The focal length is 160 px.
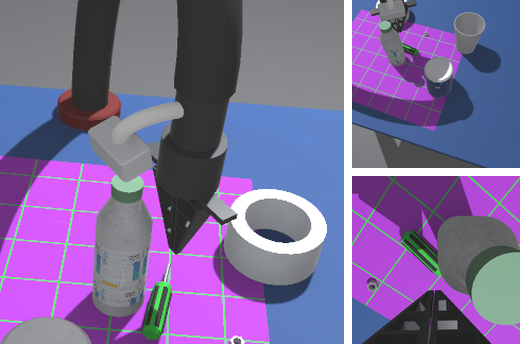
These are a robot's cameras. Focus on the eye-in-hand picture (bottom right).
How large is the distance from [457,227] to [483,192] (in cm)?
12.5

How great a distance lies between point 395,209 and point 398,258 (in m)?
0.06

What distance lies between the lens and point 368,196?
19.5cm

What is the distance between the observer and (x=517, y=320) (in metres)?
0.06

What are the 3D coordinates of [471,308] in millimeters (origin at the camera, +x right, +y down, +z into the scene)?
(54, 73, 236)

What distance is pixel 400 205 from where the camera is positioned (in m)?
0.20

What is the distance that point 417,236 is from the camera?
0.643 ft

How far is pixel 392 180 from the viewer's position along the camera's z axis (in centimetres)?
19.0

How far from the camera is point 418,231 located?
20.6 cm

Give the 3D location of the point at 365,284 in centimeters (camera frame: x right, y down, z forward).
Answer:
(-9.8, 3.4, 22.6)

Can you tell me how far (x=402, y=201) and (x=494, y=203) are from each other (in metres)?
0.12

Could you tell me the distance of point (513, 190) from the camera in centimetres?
19.2

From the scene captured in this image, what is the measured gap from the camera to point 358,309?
9.33 inches

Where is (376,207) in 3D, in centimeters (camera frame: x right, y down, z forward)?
(-7.3, -6.5, 19.9)

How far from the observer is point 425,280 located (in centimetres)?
22.4

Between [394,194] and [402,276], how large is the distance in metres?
0.11
